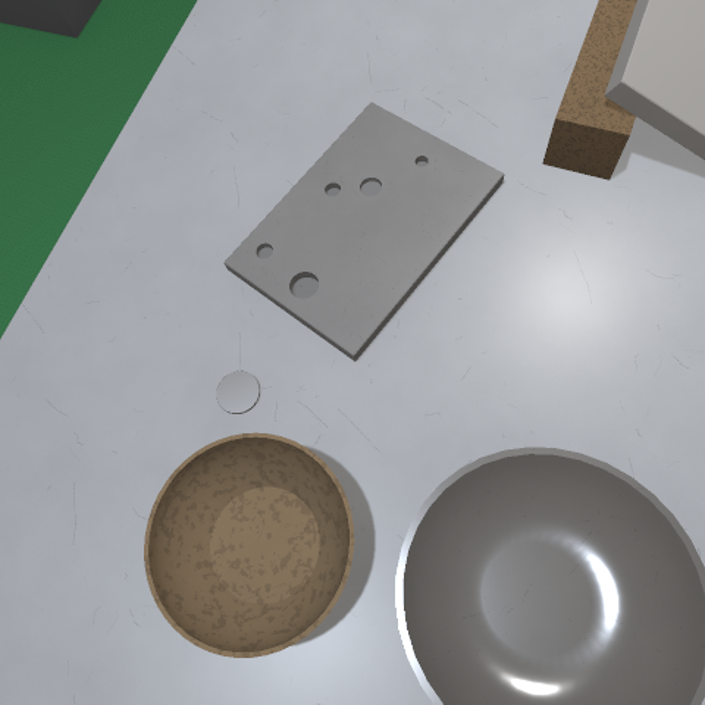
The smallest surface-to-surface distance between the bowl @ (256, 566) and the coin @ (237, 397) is 31mm.
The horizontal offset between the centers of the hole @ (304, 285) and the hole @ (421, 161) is 100mm.
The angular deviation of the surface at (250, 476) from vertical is 41°.
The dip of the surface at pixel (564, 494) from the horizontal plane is 45°.
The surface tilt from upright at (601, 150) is 0°.
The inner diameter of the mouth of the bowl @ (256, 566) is 88mm.
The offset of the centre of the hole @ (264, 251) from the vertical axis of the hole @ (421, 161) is 103mm.
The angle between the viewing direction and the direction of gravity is 22°.
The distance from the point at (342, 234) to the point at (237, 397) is 106mm.
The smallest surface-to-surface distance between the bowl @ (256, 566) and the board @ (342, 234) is 59mm.
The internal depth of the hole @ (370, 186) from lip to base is 4mm.
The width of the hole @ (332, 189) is 9mm.
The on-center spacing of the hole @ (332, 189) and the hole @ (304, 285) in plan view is 62mm.
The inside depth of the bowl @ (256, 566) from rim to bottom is 31mm.
